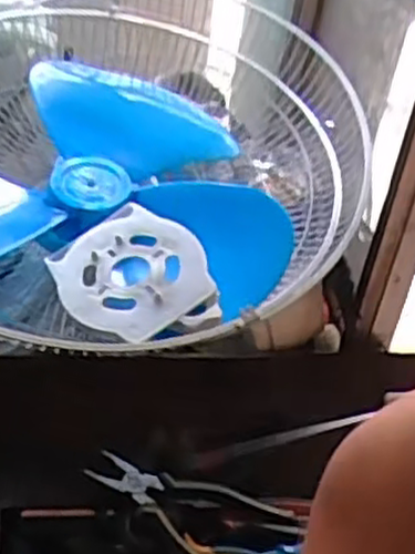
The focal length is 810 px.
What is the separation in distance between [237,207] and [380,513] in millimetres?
462

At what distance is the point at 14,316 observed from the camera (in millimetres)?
723

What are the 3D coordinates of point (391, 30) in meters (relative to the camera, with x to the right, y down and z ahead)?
(0.180, -0.241, 0.899)

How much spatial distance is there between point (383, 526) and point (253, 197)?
47.3cm

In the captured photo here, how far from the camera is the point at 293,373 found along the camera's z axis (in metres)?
0.809

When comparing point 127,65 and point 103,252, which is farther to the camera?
point 127,65

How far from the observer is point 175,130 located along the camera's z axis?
87.2 cm

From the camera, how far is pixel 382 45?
35.91 inches

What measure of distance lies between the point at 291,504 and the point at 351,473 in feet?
1.404

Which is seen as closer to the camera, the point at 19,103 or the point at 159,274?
the point at 159,274

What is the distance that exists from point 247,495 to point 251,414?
0.104 meters

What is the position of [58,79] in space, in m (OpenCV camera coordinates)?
(-0.152, -0.196, 0.848)

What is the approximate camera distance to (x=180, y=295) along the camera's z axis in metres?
0.631

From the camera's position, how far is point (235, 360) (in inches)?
31.34

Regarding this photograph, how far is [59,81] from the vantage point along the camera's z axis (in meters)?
0.849

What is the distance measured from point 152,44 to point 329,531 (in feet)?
2.218

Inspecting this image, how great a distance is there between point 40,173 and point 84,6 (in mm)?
202

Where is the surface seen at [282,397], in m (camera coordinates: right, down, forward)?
(0.076, 0.121, 0.819)

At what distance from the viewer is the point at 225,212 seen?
759 mm

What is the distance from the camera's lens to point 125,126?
0.858 metres
